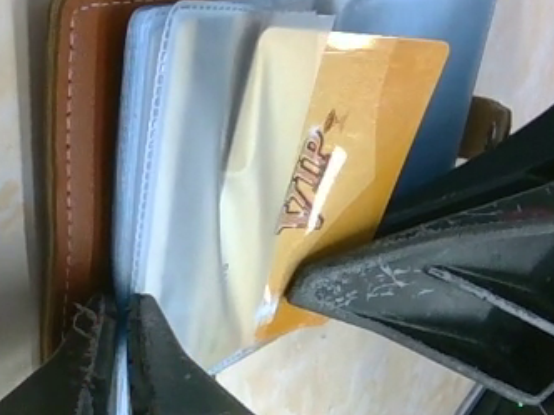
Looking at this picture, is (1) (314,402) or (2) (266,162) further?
(1) (314,402)

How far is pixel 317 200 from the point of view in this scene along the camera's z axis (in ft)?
0.602

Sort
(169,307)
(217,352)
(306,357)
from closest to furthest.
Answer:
(169,307), (217,352), (306,357)

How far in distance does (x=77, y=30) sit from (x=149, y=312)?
5.1 cm

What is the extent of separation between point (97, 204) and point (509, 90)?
263mm

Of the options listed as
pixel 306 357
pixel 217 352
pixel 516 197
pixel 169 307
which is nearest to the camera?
pixel 169 307

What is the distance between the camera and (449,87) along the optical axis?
0.213 metres

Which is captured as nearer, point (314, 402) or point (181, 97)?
point (181, 97)

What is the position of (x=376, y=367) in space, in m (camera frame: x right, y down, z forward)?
(0.038, 0.065, 0.306)

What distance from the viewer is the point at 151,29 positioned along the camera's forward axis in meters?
0.127

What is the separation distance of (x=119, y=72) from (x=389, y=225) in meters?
0.099

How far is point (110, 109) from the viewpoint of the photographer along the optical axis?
0.132 meters

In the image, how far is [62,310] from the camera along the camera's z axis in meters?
0.137

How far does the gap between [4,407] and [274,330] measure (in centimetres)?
11.9

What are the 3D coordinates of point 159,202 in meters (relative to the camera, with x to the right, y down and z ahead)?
(-0.024, -0.001, 0.142)

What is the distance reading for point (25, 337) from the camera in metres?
0.136

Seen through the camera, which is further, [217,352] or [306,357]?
[306,357]

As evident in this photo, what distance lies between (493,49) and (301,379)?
0.161 metres

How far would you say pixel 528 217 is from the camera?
0.193 m

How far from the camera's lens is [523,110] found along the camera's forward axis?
0.382 metres

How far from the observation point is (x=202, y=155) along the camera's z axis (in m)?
0.148

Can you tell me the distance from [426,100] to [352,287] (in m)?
0.050

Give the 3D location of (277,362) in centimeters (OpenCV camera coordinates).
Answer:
(-0.1, 4.9, 23.1)
